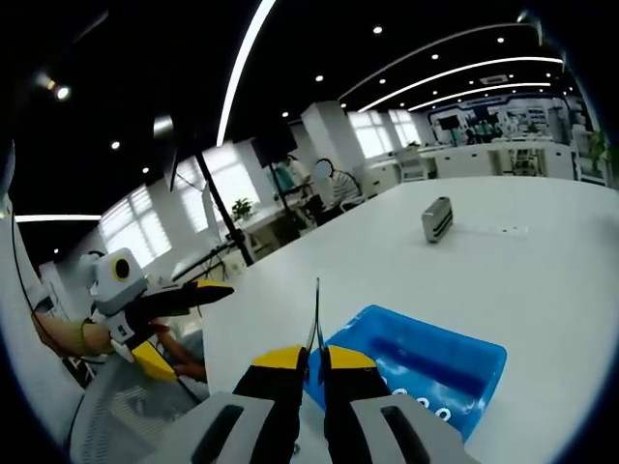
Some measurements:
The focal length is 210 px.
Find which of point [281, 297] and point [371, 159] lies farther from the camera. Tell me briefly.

Point [371, 159] lies farther out.

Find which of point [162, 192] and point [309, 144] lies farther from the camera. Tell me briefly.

Point [309, 144] lies farther out.

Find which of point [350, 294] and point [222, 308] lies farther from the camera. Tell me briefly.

Point [222, 308] lies farther out.

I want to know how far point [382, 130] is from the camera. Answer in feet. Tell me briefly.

Roughly 16.3 feet.

